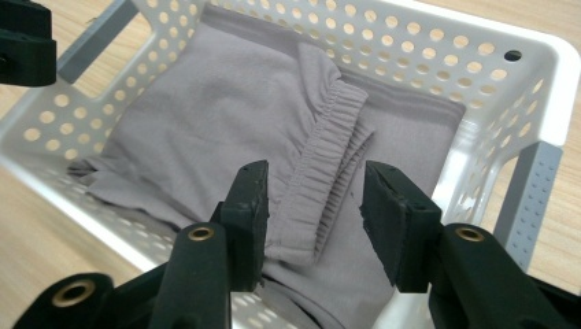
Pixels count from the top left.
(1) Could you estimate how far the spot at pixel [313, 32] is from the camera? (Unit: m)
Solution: That's 0.245 m.
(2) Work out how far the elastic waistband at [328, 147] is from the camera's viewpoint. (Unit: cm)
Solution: The camera is 21.1 cm from the elastic waistband at [328, 147].
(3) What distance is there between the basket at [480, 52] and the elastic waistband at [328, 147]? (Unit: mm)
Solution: Roughly 113 mm.
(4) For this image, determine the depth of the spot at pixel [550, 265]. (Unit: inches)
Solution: Maybe 7.5 in.
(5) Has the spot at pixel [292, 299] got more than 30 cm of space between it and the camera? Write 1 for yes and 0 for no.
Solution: 0
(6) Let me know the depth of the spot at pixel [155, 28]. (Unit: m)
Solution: Close to 0.255 m.
